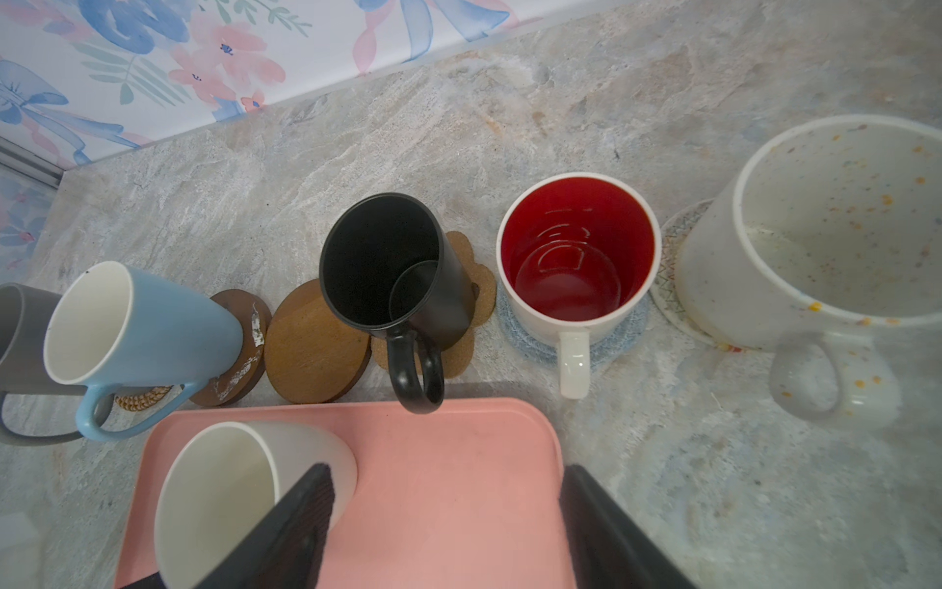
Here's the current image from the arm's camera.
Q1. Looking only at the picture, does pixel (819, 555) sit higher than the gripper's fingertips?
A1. no

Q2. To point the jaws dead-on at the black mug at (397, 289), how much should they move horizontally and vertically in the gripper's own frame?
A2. left: 39 millimeters; down: 39 millimeters

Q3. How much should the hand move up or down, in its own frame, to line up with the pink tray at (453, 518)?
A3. down: 151 millimeters

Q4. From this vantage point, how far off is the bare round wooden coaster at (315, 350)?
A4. 297 millimeters

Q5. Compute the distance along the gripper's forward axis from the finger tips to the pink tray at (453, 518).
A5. 80 millimeters

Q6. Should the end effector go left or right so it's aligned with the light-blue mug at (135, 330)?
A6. left

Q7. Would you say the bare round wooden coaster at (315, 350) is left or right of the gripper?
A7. left

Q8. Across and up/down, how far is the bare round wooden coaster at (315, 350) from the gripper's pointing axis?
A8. left: 113 millimeters; down: 88 millimeters

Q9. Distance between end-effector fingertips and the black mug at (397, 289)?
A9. 206 millimeters

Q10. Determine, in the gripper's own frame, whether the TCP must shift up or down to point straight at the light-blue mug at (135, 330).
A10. down

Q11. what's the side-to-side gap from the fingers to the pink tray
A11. right: 7 millimeters

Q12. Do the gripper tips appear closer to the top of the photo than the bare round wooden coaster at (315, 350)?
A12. no

